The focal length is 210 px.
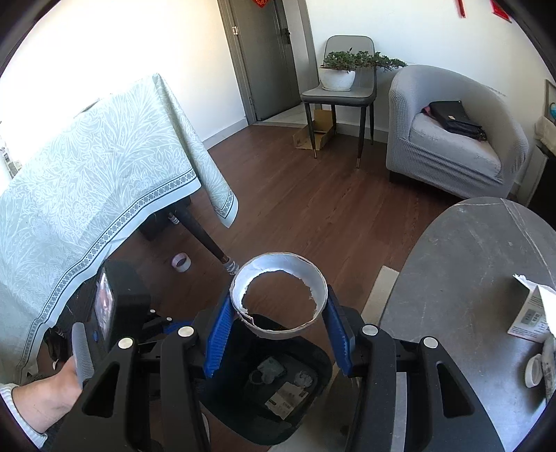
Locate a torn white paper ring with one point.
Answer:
(313, 320)

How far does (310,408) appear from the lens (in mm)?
437

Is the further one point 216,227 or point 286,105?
point 286,105

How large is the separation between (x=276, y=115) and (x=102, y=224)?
2.260 meters

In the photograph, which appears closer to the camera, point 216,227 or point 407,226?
point 407,226

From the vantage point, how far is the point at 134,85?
261 mm

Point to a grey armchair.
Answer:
(452, 139)

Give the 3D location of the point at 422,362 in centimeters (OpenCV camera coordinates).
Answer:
(5.1, 4.5, 5.2)

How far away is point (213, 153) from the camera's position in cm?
168.9

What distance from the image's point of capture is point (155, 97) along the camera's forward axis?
30.2 cm

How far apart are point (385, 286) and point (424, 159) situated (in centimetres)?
59.6

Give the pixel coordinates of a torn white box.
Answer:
(532, 313)

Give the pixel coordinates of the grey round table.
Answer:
(469, 278)

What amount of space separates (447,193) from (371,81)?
0.817m

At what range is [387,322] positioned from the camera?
0.129 meters

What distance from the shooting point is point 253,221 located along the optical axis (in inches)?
39.60

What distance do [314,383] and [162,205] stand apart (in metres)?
0.607

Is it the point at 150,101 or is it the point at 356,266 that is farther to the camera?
the point at 356,266

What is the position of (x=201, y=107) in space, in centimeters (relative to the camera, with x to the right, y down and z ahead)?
(-67.9, -113.9, 158.0)

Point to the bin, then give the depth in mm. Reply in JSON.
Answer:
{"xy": [313, 355], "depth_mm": 459}

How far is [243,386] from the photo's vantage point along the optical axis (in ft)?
1.673

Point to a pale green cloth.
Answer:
[87,181]

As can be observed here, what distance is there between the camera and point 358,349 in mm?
68
